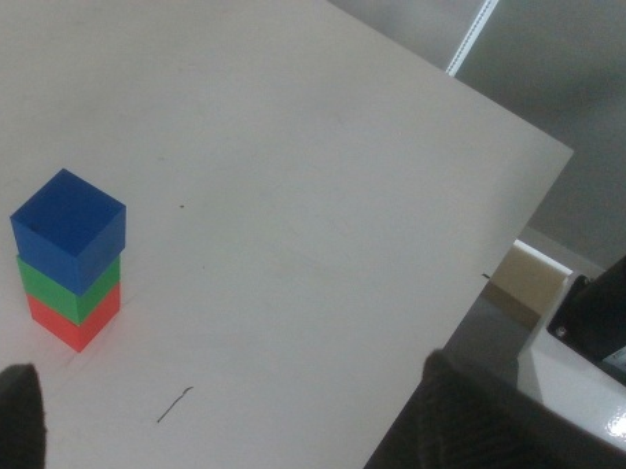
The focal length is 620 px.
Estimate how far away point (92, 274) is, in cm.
41.8
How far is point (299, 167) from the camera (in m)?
0.632
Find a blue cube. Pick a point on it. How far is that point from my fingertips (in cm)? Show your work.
Where the fingertips would meet: at (241, 399), depth ≈ 11.9 cm
Blue cube: at (70, 220), depth ≈ 38.9 cm
Ahead = object depth − fingertip depth = 38.9 − 11.9 = 27.0 cm
Right of the fingertips ≈ -9.9 cm
Down from the fingertips ≈ -4.7 cm
Straight-line distance = √(ahead² + right² + down²) = √(27.0² + (-9.9)² + (-4.7)²) = 29.1 cm
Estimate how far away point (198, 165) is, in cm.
62.5
